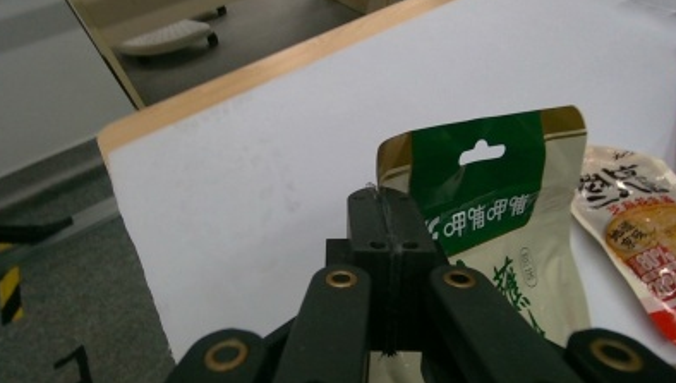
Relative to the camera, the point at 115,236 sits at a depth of 43.0 in.
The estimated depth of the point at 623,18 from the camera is 17.4 in.
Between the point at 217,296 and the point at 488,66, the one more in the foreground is the point at 217,296.
